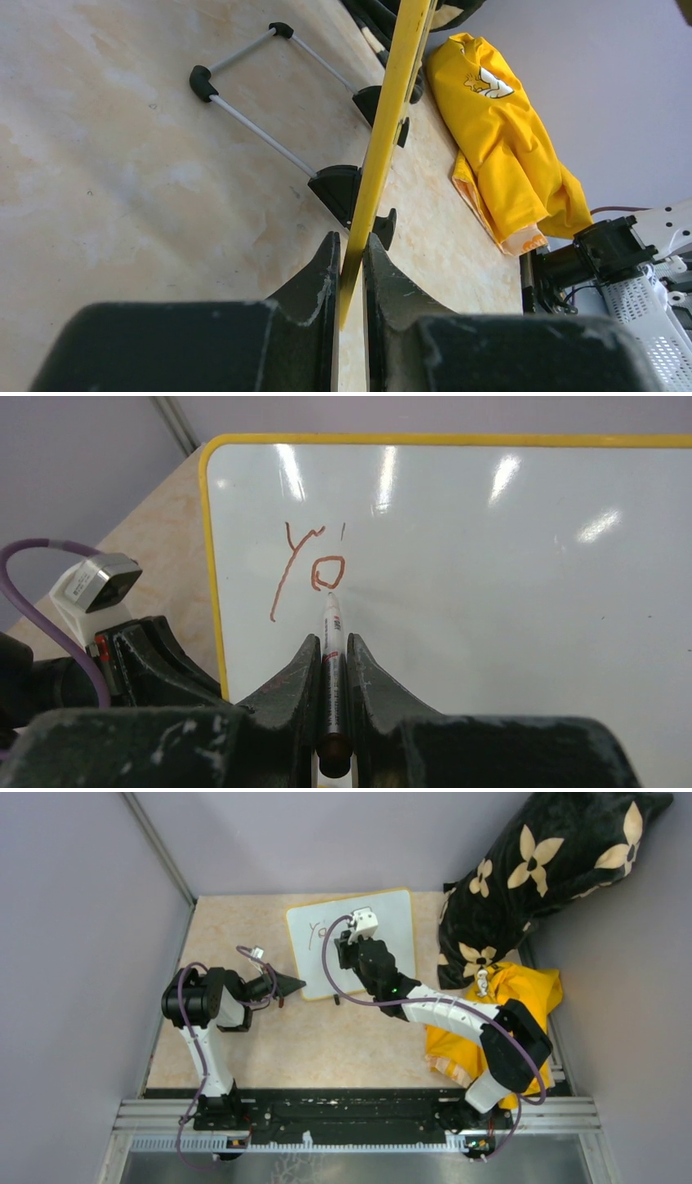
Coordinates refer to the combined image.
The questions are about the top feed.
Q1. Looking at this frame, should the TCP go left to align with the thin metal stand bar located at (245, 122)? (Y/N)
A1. Y

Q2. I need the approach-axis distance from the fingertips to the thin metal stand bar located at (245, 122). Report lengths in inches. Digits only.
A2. 4

